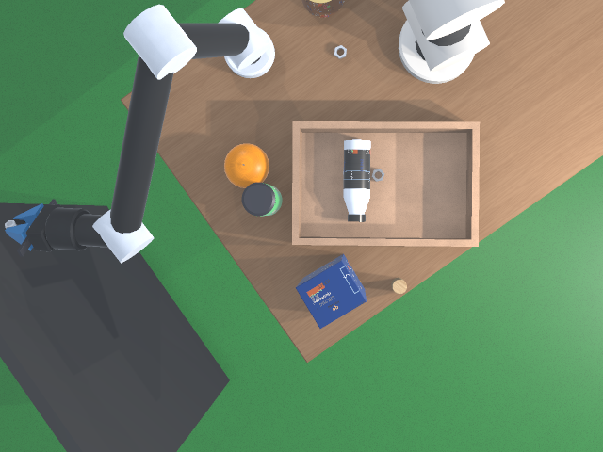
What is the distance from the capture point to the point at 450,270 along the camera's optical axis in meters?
2.302

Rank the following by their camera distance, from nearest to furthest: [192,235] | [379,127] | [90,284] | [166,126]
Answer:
1. [379,127]
2. [166,126]
3. [90,284]
4. [192,235]

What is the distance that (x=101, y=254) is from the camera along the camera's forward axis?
2.022 metres

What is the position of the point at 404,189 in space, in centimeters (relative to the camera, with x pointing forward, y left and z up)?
(147.5, -17.5, 6.1)

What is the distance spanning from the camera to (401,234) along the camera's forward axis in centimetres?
147.7

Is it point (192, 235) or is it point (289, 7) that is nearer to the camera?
point (289, 7)

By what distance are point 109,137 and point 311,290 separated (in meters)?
1.241

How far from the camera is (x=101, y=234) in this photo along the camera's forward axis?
1.310 m

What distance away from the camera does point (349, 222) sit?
1482mm

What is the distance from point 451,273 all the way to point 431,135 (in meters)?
0.895

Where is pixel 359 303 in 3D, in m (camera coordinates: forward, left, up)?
(1.280, -0.085, -0.114)

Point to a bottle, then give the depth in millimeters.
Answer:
(356, 178), 1435 millimeters

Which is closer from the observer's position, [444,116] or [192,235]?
[444,116]

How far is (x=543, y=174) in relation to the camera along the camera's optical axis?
1463 mm

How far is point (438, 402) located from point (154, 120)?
1.412 m

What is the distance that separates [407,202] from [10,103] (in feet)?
4.434

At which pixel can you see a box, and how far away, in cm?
(332,291), 128.2 cm

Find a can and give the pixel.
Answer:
[261,199]

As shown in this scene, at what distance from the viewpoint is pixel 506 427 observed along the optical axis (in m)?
2.300

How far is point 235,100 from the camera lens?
1494 mm
